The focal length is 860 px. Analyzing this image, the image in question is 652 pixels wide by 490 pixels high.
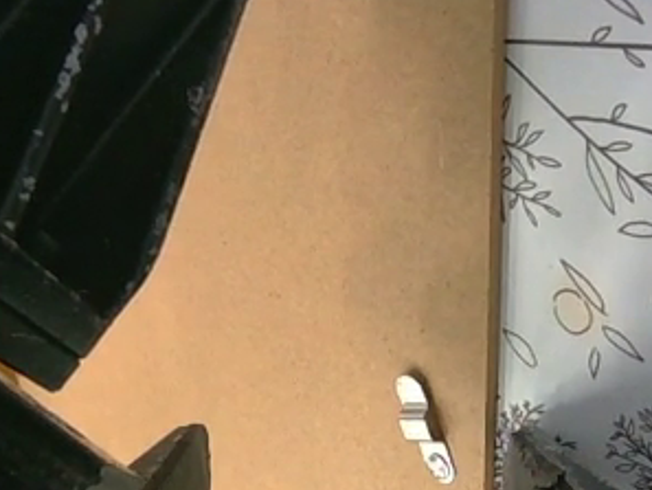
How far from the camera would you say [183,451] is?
0.127 metres

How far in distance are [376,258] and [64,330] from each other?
0.266 ft

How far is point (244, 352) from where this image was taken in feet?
0.712

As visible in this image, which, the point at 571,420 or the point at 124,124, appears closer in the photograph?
the point at 124,124

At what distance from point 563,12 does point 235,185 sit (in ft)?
0.319

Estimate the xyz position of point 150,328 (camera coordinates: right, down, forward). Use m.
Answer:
(-0.053, 0.026, 0.262)

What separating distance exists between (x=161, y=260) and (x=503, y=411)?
0.403 ft

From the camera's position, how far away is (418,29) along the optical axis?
0.142 metres

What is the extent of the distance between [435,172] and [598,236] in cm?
3.3

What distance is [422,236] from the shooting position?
0.503 feet

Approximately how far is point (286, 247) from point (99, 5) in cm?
10.0

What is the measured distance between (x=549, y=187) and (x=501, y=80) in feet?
0.058

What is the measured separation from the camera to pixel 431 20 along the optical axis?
0.139m

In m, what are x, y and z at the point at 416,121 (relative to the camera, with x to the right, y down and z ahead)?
(0.015, -0.020, 0.148)

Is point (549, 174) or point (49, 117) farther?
point (549, 174)

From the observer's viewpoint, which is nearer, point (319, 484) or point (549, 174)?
point (549, 174)

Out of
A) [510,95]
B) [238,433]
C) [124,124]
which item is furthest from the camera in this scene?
[238,433]

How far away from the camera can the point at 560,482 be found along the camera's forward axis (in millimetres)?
110

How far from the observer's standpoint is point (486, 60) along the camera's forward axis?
5.20 inches

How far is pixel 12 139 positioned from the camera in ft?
0.286

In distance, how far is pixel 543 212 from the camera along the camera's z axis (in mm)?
132

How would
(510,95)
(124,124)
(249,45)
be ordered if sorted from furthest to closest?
(249,45) → (510,95) → (124,124)

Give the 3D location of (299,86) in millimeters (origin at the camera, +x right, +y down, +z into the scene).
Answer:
(-5, -30, 171)
